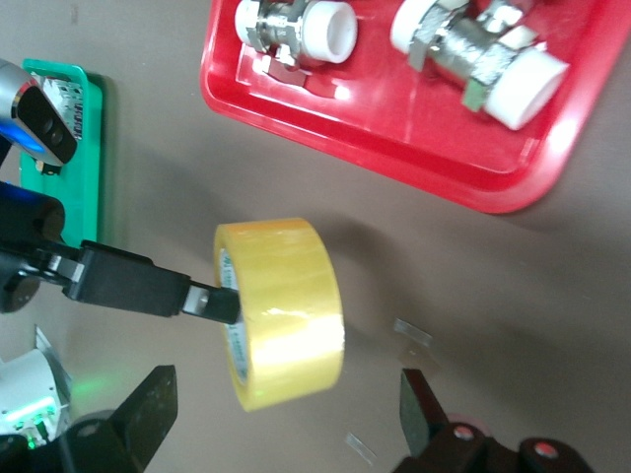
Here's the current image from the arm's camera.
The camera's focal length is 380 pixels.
To grasp the tape near [286, 340], what opening width is needed? Round it. Answer in a sentence.

The tape near [286, 340] measures 0.05 m across.

Which of these two is further from the camera: the tape near [286, 340], the plain red tray near [397, 122]? Answer in a sentence.

Of the tape near [286, 340] and the plain red tray near [397, 122], the one farther from the camera is the plain red tray.

What is the real-world size of the tape near [286, 340] at its longest? Round it. Answer in a sentence.

The maximum extent of the tape near [286, 340] is roughly 0.10 m.

